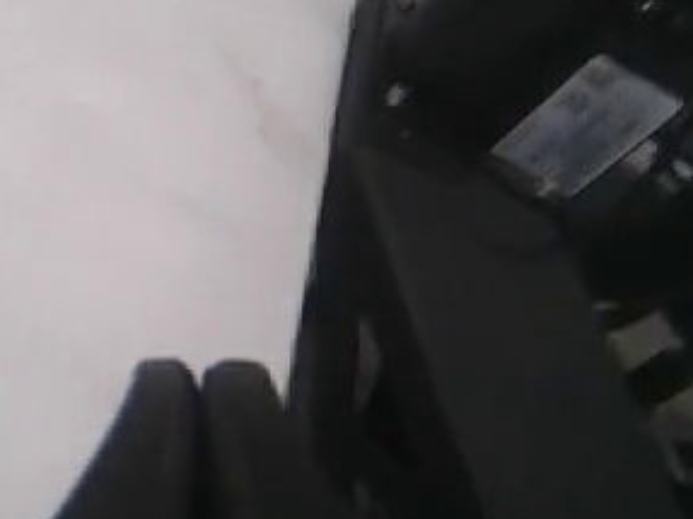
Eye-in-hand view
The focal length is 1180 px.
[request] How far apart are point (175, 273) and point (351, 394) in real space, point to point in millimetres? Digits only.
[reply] 103
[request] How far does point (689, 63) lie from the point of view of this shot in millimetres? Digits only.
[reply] 403
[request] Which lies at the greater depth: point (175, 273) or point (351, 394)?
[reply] point (351, 394)
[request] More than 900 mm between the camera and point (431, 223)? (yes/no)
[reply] No
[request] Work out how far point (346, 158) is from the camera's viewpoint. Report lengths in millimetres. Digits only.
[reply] 428
